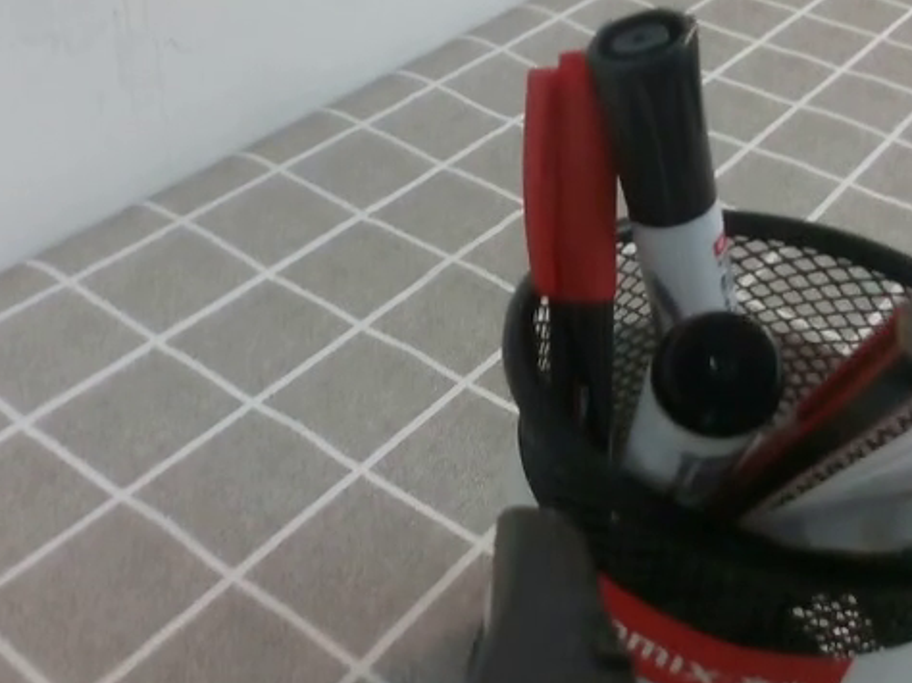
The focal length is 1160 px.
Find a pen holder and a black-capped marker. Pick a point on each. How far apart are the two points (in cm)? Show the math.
Pen holder: pixel (785, 662), depth ≈ 17.5 cm
Black-capped marker: pixel (645, 54), depth ≈ 17.7 cm
Difference in the image plane ≈ 9.3 cm
Depth difference = 17.7 - 17.5 = 0.2 cm
Straight-line distance = √(difference in the image plane² + depth difference²) = √(9.3² + 0.2²) = 9.3 cm
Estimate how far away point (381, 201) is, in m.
0.405
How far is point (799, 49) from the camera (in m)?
0.516
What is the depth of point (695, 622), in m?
0.174
